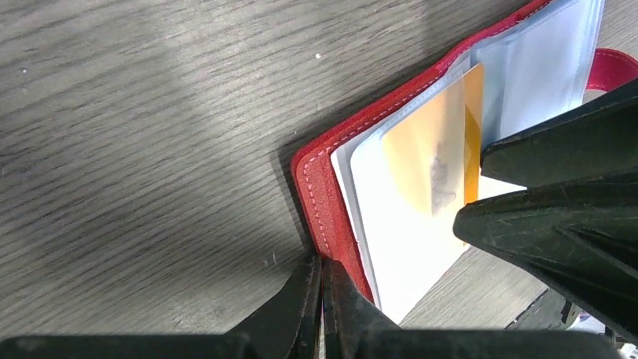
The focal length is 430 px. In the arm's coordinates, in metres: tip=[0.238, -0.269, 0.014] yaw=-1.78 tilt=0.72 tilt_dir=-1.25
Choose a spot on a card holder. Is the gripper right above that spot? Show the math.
Card holder: pixel (617, 68)
Spot straight below the gripper: (312, 261)
Offset right in the image ~ 0.162 m
Offset up in the image ~ 0.050 m
Image right, in the arm's axes = (cos(yaw), sin(yaw)) = (cos(-1.78), sin(-1.78)) = (-0.208, -0.978)
Image up, in the arm's axes = (-sin(yaw), cos(yaw)) = (0.978, -0.208)
Move = offset right * image right + offset up * image up = 0.162 * (-0.208, -0.978) + 0.050 * (0.978, -0.208) = (0.015, -0.169) m
Goal = tip + move = (0.238, -0.269) + (0.015, -0.169) = (0.253, -0.438) m
Distance to move = sqrt(0.015**2 + (-0.169)**2) = 0.170 m
Lined up (within 0.02 m)? 0.170 >= 0.02, so no
